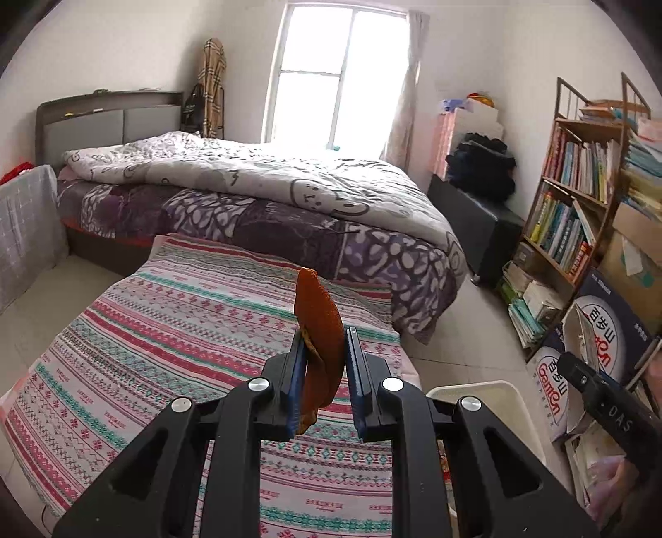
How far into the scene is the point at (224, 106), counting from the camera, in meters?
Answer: That's 2.210 m.
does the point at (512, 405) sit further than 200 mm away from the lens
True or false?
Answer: True.
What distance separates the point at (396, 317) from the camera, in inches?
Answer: 22.3 in or so.
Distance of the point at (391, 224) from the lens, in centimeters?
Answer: Around 60.8 cm.
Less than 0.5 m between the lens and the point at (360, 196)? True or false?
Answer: False.
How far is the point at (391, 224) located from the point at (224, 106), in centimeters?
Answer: Somewhere around 268.8 cm.
